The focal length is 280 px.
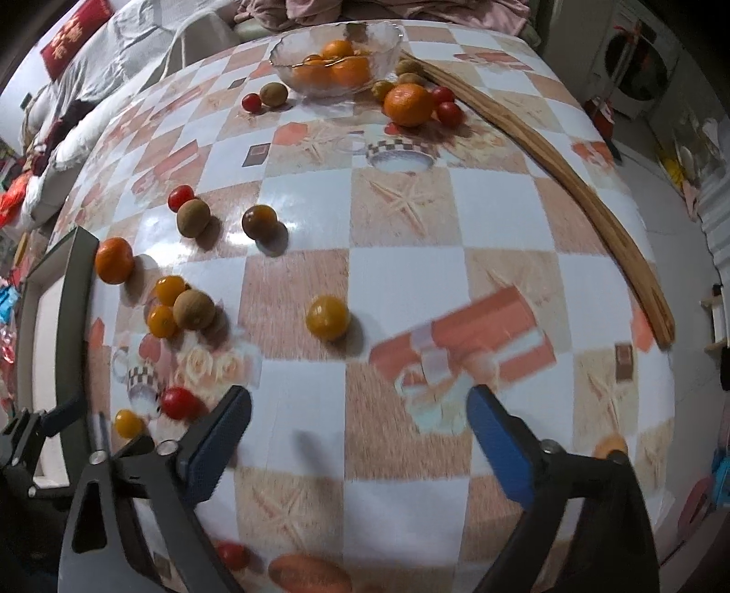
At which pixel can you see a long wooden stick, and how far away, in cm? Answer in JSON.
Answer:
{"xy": [570, 182], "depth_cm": 14.5}

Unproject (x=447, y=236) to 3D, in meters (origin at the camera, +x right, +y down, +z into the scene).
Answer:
(0.052, -0.044, 0.155)

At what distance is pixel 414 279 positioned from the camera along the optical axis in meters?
0.150

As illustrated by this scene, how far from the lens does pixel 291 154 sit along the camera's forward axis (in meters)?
0.185

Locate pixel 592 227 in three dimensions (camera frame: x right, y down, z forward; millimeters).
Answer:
(172, -62, 146)

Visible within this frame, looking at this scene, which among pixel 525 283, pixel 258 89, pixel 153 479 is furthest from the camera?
pixel 258 89

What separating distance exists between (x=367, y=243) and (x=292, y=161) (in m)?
0.094

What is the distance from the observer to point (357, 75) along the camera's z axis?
0.175 m

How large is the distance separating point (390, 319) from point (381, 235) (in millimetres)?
50

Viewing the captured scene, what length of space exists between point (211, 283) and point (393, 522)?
0.589 feet

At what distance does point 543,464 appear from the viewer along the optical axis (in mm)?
59

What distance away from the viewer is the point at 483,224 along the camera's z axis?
15.5cm

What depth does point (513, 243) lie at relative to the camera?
14.9 centimetres

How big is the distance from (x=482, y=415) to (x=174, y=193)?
243 millimetres

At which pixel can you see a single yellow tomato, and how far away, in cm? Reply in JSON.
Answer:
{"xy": [327, 316], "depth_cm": 13.2}

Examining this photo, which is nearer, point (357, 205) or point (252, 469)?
point (252, 469)

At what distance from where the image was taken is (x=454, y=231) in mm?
155

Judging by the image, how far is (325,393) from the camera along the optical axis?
14.0cm

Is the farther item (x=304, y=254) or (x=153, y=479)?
(x=304, y=254)
